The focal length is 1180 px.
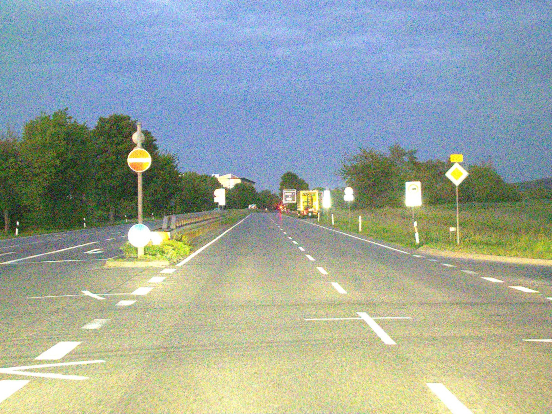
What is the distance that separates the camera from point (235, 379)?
10.6 metres

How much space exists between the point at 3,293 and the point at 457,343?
397 inches

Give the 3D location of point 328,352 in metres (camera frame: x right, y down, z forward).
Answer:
(0.56, 1.53, 12.54)

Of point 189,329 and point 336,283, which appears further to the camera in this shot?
point 336,283

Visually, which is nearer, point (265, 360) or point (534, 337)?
point (265, 360)

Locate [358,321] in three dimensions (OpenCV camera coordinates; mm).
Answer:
(1118, 1529, 15972)

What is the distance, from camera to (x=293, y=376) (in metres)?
10.8

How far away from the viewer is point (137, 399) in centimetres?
939

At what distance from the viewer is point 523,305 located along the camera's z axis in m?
19.0

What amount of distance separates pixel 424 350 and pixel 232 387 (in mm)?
3307

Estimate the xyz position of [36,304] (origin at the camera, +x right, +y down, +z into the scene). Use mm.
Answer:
(-3767, 1517, 18517)

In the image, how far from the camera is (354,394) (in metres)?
9.71

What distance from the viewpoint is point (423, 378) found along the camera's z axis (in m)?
10.7

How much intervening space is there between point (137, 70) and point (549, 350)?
19.1 m

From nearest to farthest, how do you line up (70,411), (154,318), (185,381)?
(70,411) → (185,381) → (154,318)

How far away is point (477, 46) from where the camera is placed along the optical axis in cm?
4092

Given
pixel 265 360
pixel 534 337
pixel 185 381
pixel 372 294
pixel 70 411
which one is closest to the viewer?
pixel 70 411

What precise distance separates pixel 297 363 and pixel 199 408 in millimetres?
2820

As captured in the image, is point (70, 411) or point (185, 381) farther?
point (185, 381)

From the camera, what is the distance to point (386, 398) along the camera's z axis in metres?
9.51

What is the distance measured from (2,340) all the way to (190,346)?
221cm

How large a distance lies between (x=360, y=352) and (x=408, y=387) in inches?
90.6

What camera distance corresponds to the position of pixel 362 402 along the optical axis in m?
9.30
